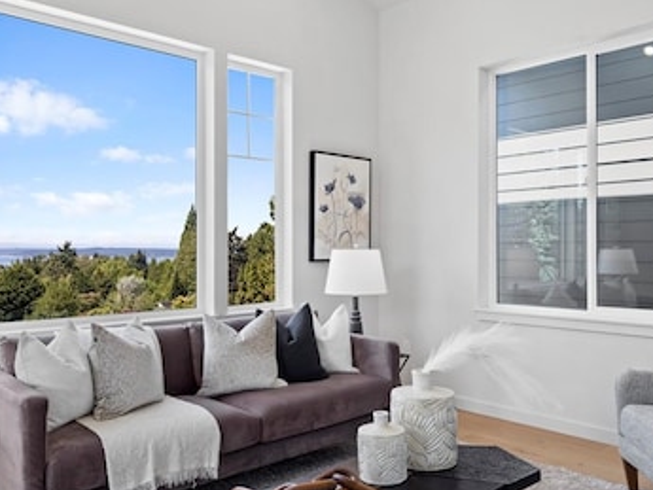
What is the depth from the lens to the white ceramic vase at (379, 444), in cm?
222.5
